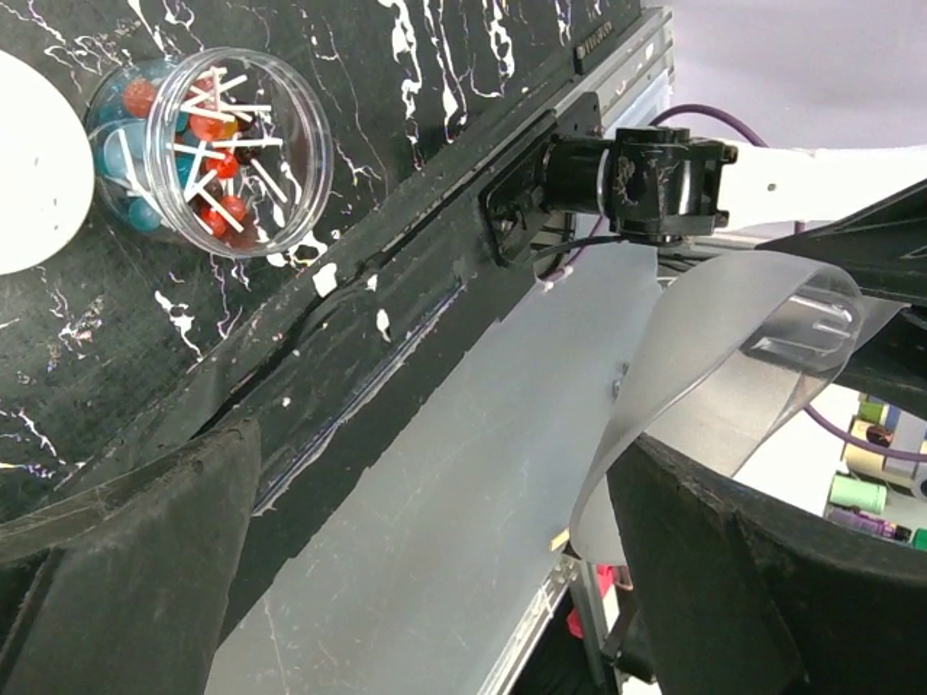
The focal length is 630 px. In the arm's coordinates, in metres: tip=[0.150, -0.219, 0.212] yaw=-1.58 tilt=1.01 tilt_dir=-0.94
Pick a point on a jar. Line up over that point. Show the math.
Jar: at (204, 123)
Spot straight below the gripper: (63, 297)
Gap right in the picture ≈ 0.059 m
Gap up in the picture ≈ 0.070 m
Picture right, in the arm's axes = (cos(yaw), sin(yaw)) = (cos(-1.58), sin(-1.58)) = (-0.009, -1.000)
Picture up, in the arm's axes = (-sin(yaw), cos(yaw)) = (1.000, -0.009)
Move = gap right × picture right + gap up × picture up = 0.059 × (-0.009, -1.000) + 0.070 × (1.000, -0.009) = (0.069, -0.060) m
New position = tip + move = (0.150, -0.219) + (0.069, -0.060) = (0.219, -0.279) m
Length of the move = √(0.069² + (-0.060)²) = 0.091 m
Lined up to begin with (within 0.02 m)? 0.091 ≥ 0.02, so no
